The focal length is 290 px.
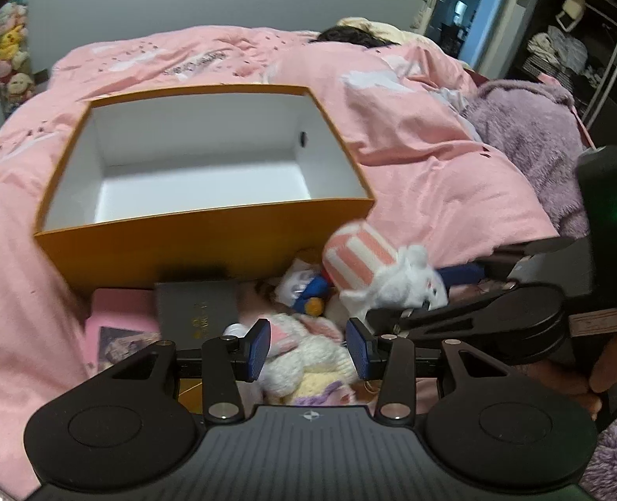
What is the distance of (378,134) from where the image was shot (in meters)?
0.34

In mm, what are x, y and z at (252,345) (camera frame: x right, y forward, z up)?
(-21, 106, -36)

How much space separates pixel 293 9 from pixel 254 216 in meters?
2.02

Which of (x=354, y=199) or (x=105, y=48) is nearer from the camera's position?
(x=354, y=199)

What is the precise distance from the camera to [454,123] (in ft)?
1.07

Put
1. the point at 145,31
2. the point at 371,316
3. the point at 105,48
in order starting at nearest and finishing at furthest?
the point at 371,316, the point at 105,48, the point at 145,31

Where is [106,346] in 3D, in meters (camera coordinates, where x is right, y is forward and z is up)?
(-0.173, 0.196, -0.081)

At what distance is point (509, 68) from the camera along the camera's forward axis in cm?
149.0

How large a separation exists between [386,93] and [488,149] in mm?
157

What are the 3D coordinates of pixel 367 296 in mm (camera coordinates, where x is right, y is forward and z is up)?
(43, 209, -34)

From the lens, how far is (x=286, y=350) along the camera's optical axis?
8.36 inches

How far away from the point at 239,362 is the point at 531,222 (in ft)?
0.99

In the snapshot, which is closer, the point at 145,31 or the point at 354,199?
the point at 354,199

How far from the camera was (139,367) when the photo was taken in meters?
0.08

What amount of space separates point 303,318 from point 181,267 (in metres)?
0.12

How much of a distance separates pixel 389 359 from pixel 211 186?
343 mm

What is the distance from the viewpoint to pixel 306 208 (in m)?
0.23

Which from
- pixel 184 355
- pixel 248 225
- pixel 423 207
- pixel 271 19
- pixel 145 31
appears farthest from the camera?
pixel 271 19

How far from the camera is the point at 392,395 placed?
6.5cm

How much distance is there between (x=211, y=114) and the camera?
34.3 cm

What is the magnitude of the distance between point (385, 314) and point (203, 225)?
5.83 inches

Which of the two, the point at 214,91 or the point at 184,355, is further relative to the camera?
the point at 214,91

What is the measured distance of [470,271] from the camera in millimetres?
205
